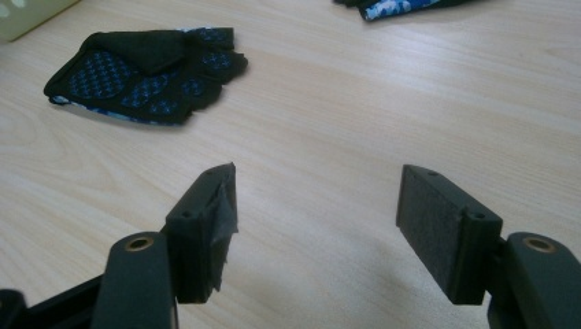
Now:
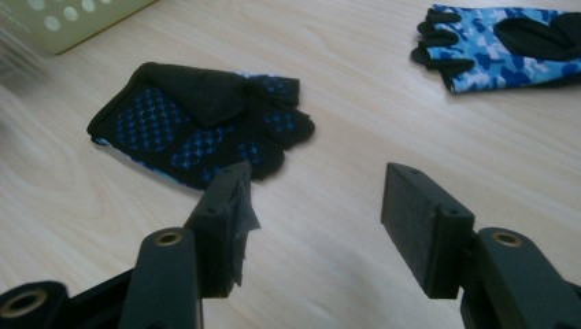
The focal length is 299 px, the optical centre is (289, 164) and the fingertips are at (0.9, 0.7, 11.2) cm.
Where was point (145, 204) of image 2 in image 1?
[103, 143]
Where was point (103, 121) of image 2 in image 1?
[58, 82]
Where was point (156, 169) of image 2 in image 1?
[110, 111]
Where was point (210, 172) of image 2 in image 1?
[156, 105]
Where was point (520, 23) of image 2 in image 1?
out of view
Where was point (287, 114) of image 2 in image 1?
[223, 55]
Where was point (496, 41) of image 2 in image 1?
out of view
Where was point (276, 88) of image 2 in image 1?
[212, 36]
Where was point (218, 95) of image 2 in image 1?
[160, 47]
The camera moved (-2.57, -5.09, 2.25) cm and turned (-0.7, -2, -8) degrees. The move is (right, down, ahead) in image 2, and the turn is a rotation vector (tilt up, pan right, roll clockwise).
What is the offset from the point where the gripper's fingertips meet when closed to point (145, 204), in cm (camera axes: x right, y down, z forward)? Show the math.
Same point in image 1: (103, 143)
Lens distortion: small
With the camera's turn undone = (103, 143) rotated by (0.7, 2, 8) degrees = (122, 115)
Disparity in y = 115 − 204 = -89 px
Pixels from centre = 115 − 164 = -49 px
Depth = (focal length × move down − pixels from centre × move ahead) / disparity = (299 × (-5.09) − (-49) × 2.25) / (-89) = (-1521.91 − (-110.25)) / (-89) = -1411.66 / (-89) = 15.9 cm
Right of the camera = (x − centre x) × depth / focal length = (145 − 289) × 15.9 / 299 = -7.7 cm
Down from the camera = (y − centre y) × depth / focal length = (204 − 164) × 15.9 / 299 = 2.1 cm
From the fingertips = (right, down, depth) − fingertips = (-7.7, 2.1, 15.9) − (0.9, 0.7, 11.2) = (-8.6, 1.4, 4.7) cm
Between the fingers? no
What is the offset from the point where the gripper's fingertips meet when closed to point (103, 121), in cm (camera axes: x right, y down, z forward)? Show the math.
Same point in image 1: (58, 82)
Lens distortion: small
With the camera's turn undone = (58, 82) rotated by (0.7, 2, 8) degrees = (87, 50)
Disparity in y = 50 − 121 = -71 px
Pixels from centre = 50 − 164 = -114 px
Depth = (focal length × move down − pixels from centre × move ahead) / disparity = (299 × (-5.09) − (-114) × 2.25) / (-71) = (-1521.91 − (-256.5)) / (-71) = -1265.41 / (-71) = 17.8 cm
Right of the camera = (x − centre x) × depth / focal length = (103 − 289) × 17.8 / 299 = -11.1 cm
Down from the camera = (y − centre y) × depth / focal length = (121 − 164) × 17.8 / 299 = -2.6 cm
From the fingertips = (right, down, depth) − fingertips = (-11.1, -2.6, 17.8) − (0.9, 0.7, 11.2) = (-12.0, -3.3, 6.6) cm
Between the fingers? no
